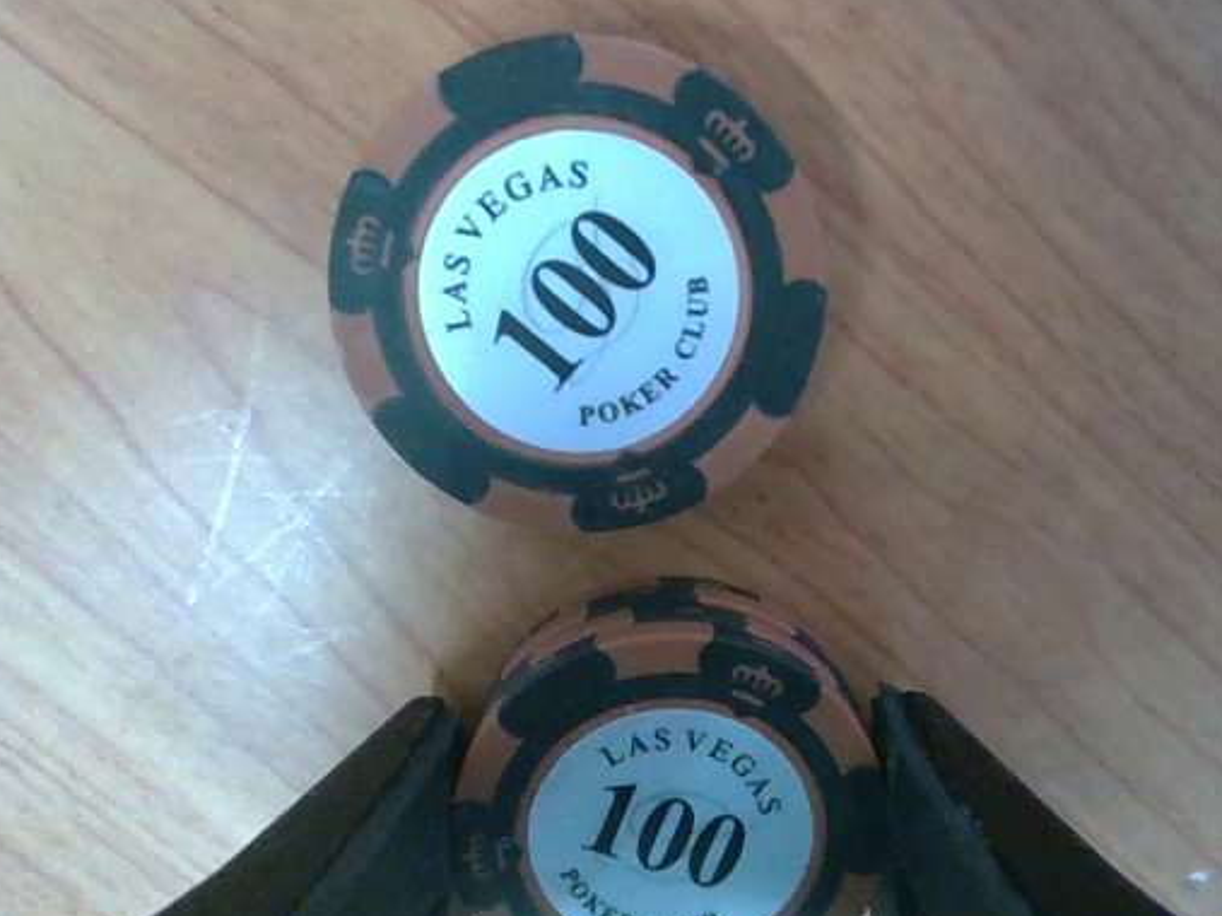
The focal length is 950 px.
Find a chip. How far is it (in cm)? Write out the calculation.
Position in the image: (577, 295)
Opposite edges: (405, 110), (754, 459)
Size in pixels = √((754 - 405)² + (459 - 110)²) = 494 px
True size ≈ 3.9 cm
Distance = focal length × true size / size in pixels = 950 × 3.9 / 494 = 7.5 cm
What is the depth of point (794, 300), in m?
0.076
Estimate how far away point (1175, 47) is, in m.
0.086
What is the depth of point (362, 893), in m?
0.063
